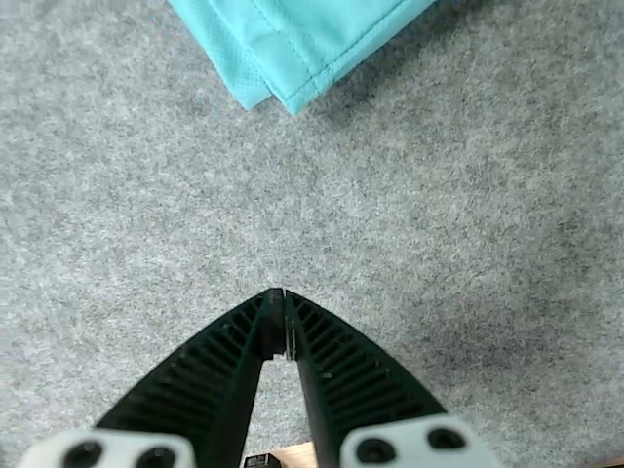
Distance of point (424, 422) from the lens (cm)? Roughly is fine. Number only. 8
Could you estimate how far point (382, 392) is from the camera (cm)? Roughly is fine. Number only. 9
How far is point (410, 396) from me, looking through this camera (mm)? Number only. 87
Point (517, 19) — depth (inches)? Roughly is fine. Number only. 6
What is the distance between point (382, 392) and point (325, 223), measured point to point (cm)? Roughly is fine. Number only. 10
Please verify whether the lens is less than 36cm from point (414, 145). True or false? True
